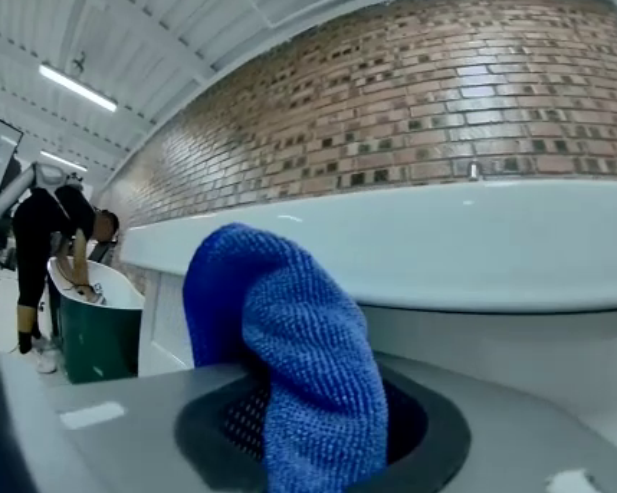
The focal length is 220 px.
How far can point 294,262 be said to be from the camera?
2.76 inches

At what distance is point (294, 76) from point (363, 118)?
2.128ft

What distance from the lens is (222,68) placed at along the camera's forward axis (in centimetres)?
201.6

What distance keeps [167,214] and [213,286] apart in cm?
169.6

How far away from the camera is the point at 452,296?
0.215ft

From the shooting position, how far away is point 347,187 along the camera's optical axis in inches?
27.15

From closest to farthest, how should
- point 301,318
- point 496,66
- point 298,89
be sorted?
1. point 301,318
2. point 496,66
3. point 298,89

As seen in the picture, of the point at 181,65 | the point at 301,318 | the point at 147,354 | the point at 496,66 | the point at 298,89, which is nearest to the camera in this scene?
the point at 301,318

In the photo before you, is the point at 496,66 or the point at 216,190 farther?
the point at 216,190

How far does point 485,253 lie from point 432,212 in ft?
0.082

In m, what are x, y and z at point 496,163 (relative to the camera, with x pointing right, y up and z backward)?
(0.524, 0.234, -0.458)

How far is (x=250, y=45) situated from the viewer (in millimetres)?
1678

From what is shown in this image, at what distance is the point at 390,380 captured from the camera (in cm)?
6.6

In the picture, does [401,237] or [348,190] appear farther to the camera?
[348,190]

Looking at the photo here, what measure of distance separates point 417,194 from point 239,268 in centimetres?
7.4

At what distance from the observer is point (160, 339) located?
0.236m

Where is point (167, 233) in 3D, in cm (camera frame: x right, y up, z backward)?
(-12.8, 1.1, -18.0)

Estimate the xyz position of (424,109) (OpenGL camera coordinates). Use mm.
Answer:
(390, 467, -602)

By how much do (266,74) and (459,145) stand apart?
4.419 feet

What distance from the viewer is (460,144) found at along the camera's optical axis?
521 mm

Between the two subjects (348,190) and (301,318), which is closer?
(301,318)

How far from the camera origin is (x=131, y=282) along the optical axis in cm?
161.6
